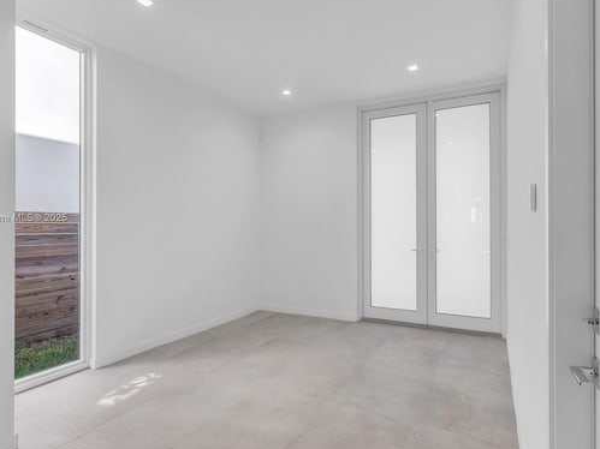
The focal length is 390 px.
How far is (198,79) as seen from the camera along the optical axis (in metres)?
4.57

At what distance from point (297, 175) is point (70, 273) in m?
3.25

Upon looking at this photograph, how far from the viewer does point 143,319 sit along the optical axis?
4067mm

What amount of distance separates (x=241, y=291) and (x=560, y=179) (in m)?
4.94

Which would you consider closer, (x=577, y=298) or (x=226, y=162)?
(x=577, y=298)

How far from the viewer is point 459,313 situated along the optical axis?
486 cm

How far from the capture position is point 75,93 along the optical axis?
360cm

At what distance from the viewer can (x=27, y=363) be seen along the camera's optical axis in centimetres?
321

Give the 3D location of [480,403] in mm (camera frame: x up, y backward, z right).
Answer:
(-1310, -2871, 1316)

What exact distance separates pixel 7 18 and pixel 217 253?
11.1 ft

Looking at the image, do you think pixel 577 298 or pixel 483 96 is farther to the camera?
pixel 483 96

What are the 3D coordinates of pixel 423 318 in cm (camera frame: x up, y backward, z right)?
(-121, -503, 159)

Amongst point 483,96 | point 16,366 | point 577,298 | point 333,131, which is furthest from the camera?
point 333,131

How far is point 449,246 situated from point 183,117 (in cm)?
363

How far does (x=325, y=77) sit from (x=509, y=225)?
8.26ft

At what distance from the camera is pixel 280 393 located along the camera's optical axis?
10.1 feet

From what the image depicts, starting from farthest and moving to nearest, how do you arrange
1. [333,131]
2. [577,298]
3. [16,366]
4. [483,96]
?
[333,131]
[483,96]
[16,366]
[577,298]

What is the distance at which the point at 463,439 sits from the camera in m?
2.40

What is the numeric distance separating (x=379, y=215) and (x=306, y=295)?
1585mm

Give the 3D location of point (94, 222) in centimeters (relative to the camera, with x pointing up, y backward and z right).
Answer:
(2, -360, -191)

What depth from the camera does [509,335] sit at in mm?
3608

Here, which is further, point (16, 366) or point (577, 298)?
point (16, 366)

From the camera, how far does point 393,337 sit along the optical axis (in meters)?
4.54
